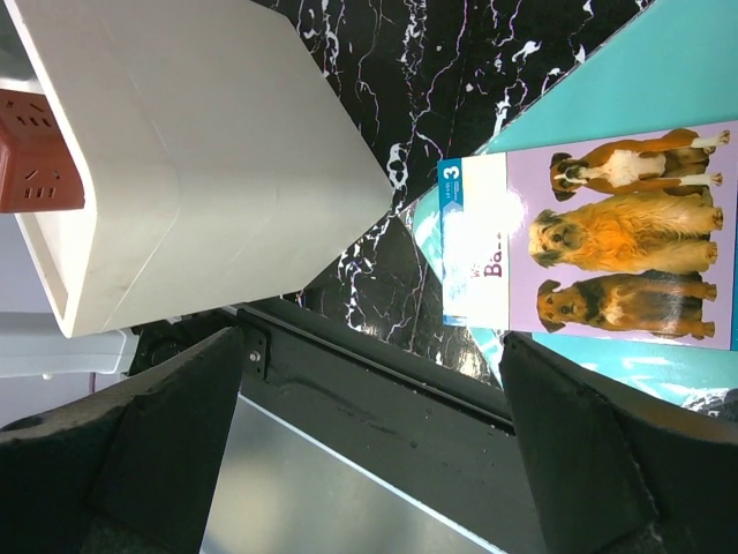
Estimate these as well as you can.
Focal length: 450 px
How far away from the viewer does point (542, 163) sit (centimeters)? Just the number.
36.2
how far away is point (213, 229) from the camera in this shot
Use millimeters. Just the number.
314
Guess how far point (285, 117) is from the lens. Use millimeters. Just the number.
387
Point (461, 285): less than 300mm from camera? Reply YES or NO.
NO
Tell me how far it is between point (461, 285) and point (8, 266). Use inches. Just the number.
27.3
